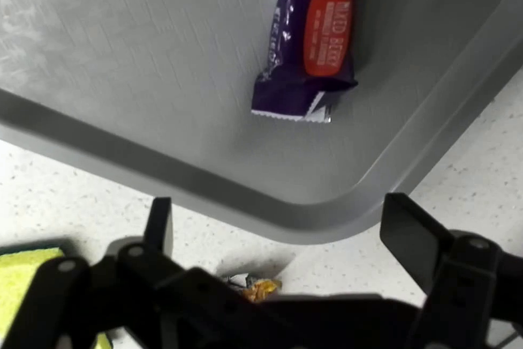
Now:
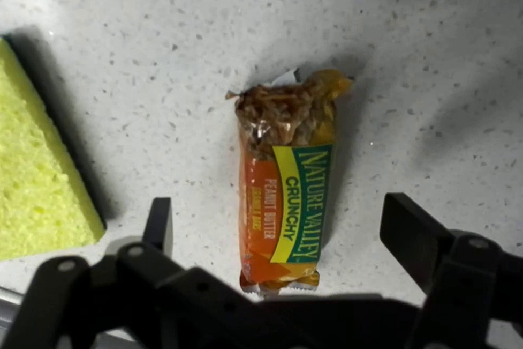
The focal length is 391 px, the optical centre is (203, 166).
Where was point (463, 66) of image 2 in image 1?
[347, 265]
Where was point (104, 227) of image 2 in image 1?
[111, 346]
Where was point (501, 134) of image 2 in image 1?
hidden
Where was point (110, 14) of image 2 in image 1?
[129, 230]
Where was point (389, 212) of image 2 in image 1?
on the gripper
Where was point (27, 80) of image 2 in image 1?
hidden
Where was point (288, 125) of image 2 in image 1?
hidden
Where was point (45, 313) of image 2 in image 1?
on the gripper
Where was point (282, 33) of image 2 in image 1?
[238, 245]
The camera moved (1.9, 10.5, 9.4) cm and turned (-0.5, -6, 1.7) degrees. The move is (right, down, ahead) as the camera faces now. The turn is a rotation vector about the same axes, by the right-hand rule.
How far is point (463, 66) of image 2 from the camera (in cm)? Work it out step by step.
Same point in image 1: (347, 265)
Lens distortion: small
Corrected for the turn = (347, 265) rotated by (0.5, 6, -1.7) degrees = (398, 261)
Disparity in y = 261 - 66 = 195 px
Pixels from centre = 261 - 166 = 95 px
Depth = (focal length · move down - pixels from centre · move ahead) / disparity = (391 · 10.5 - 95 · 9.4) / 195 = (4105.5 - 893) / 195 = 3212.5 / 195 = 16.5 cm
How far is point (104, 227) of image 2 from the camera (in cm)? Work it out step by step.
Same point in image 1: (111, 346)
Lens distortion: small
Corrected for the turn = (111, 346) rotated by (0.5, 6, -1.7) degrees = (159, 341)
Disparity in y = 341 - 227 = 114 px
Pixels from centre = 341 - 166 = 175 px
Depth = (focal length · move down - pixels from centre · move ahead) / disparity = (391 · 10.5 - 175 · 9.4) / 114 = (4105.5 - 1645) / 114 = 2460.5 / 114 = 21.6 cm
